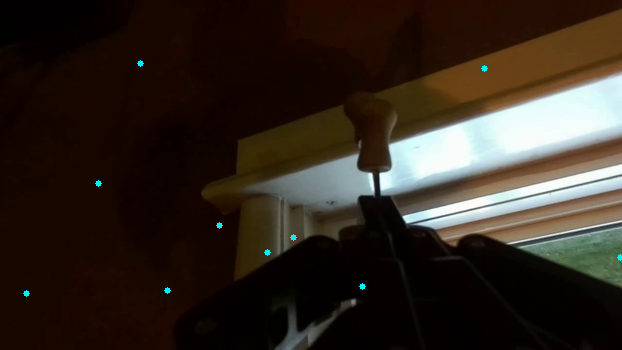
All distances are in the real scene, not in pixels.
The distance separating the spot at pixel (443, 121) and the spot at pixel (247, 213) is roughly 0.20 m.
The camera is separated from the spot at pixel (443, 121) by 0.29 m.
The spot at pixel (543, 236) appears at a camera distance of 0.37 m.
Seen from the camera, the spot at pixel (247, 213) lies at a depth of 0.36 m.
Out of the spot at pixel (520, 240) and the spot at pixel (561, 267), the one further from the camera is the spot at pixel (520, 240).
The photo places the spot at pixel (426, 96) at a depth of 0.33 m.
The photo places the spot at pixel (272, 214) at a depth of 0.35 m.
